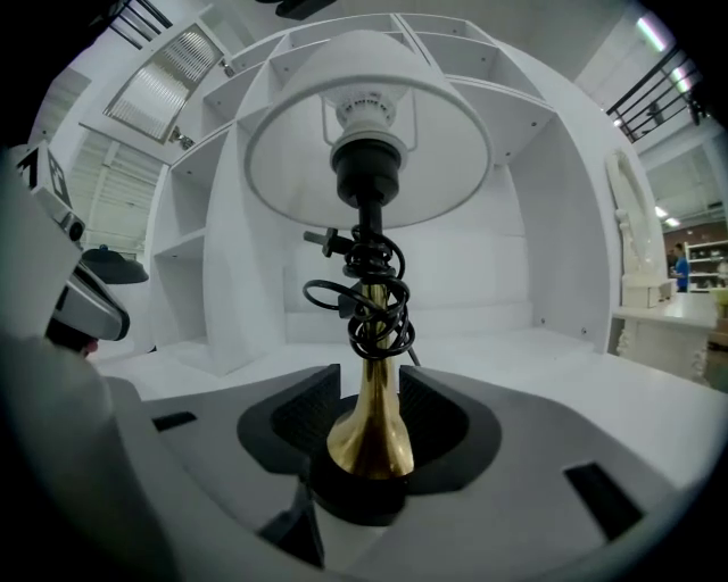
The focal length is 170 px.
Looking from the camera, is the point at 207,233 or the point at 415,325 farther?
the point at 415,325

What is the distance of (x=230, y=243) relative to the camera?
277 millimetres

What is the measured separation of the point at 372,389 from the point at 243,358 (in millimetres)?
319

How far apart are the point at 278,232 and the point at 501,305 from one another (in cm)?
65.5

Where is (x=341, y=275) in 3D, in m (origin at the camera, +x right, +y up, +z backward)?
(-0.065, 0.032, -0.472)

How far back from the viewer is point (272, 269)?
1.365 feet

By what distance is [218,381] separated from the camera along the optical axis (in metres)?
0.222

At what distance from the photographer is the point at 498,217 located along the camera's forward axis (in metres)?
0.411

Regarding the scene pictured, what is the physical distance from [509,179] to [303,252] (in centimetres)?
69.2

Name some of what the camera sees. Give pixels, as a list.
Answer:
- brass stem (370,422)

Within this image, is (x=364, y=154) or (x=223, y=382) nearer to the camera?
(x=364, y=154)

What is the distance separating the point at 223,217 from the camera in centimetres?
25.5

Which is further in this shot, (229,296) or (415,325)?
(415,325)

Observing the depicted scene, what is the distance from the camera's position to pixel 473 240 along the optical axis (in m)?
0.424

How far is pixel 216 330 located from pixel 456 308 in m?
0.537

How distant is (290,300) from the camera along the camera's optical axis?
1.618ft

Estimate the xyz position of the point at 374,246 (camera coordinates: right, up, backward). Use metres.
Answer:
(0.006, 0.027, -0.113)

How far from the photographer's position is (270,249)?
408 millimetres
